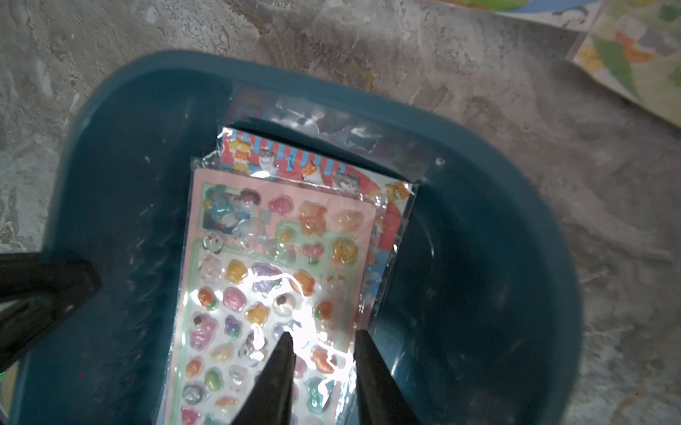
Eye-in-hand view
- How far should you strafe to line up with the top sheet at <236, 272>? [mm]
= 38 left
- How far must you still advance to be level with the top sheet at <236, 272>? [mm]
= 15
